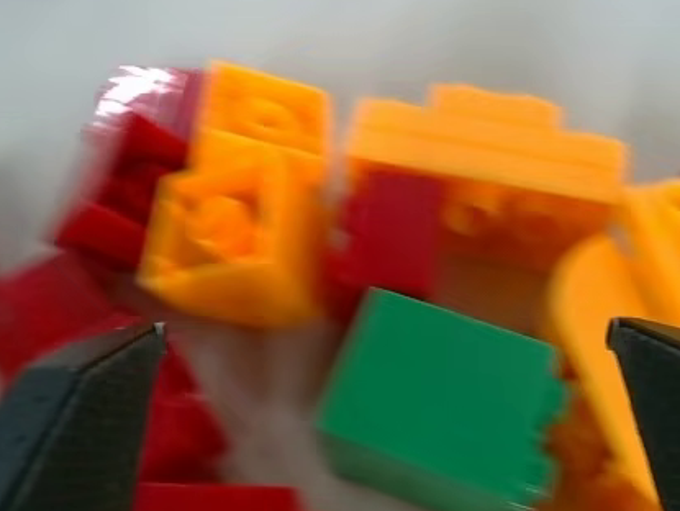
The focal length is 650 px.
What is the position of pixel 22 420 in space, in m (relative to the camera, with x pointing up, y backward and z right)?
(-0.017, -0.066, -0.033)

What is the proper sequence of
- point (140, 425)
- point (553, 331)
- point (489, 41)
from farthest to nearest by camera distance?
1. point (489, 41)
2. point (553, 331)
3. point (140, 425)

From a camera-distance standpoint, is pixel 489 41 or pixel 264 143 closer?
pixel 264 143

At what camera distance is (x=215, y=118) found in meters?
0.145

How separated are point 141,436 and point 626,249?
10.2cm

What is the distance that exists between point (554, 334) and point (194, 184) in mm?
78

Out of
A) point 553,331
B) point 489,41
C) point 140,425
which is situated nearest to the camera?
point 140,425

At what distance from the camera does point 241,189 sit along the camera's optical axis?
0.134 metres

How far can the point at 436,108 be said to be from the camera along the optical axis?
147 millimetres

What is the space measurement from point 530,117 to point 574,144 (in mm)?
12

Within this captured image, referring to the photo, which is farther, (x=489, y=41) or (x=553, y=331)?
(x=489, y=41)

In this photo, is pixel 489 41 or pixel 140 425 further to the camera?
pixel 489 41

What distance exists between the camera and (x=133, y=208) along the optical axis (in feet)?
0.474

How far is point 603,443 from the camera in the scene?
11.4 centimetres

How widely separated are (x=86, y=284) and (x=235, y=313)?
3.2 centimetres

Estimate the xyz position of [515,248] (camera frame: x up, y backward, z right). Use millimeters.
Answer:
(2, -151, 41)

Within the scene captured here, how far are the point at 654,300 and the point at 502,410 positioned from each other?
38 millimetres

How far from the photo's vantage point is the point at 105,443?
0.246ft

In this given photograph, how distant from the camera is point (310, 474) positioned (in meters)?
0.131

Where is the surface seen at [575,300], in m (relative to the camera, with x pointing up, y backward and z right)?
(-0.009, -0.123, 0.046)

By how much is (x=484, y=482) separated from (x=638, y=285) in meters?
0.051

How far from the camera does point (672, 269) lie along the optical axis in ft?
0.387

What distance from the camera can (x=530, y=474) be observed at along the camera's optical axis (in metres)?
0.104
